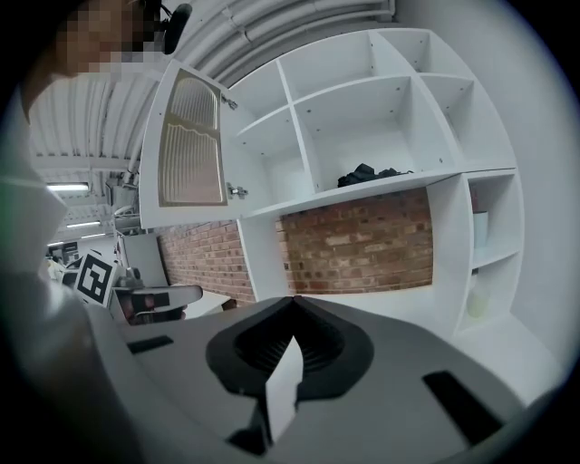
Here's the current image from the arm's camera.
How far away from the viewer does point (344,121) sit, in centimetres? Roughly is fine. About 45 cm.
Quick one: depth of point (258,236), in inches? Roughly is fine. About 22 in.
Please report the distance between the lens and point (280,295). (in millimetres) About 634 mm.
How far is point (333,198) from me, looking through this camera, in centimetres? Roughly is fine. About 40 cm.
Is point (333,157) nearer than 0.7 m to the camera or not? Yes.
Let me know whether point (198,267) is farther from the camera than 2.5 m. No.
